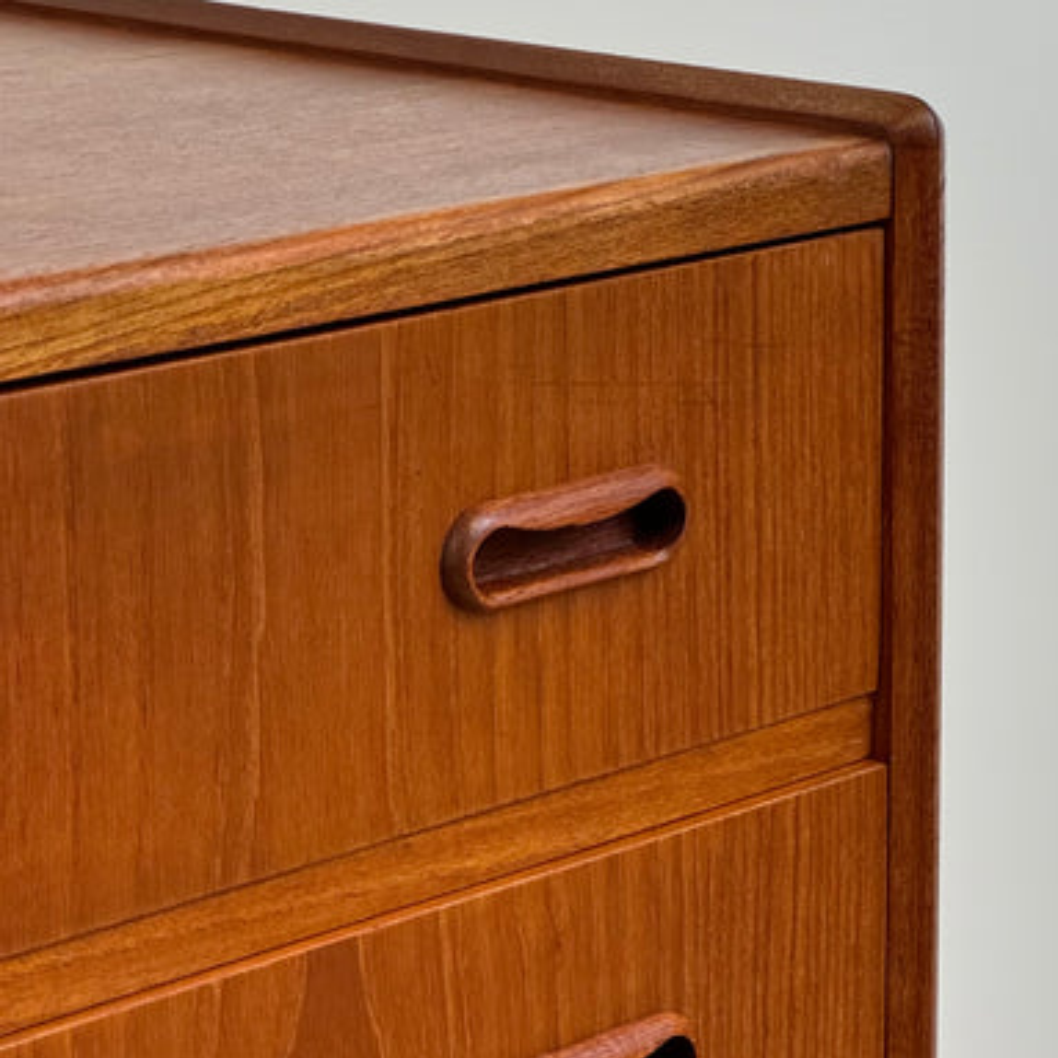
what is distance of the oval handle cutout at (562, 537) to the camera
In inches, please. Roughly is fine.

60 in

